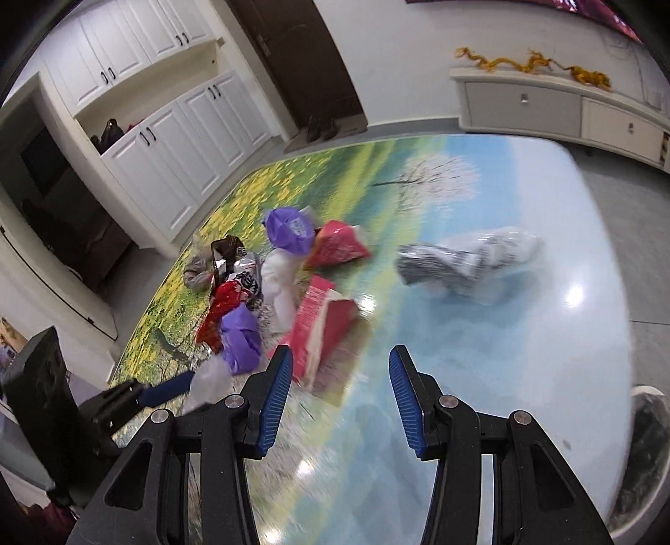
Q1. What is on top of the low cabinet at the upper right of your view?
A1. A golden dragon-like figurine

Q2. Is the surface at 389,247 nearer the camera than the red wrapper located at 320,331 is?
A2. No

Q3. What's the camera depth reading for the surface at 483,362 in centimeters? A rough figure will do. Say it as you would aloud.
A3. Thirteen centimetres

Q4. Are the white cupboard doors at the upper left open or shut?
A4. Shut

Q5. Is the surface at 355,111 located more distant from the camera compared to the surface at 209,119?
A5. Yes

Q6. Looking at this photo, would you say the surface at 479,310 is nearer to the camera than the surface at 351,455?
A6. No

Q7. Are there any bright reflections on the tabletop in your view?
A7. Yes, the glossy tabletop shows several bright spots of reflected light.

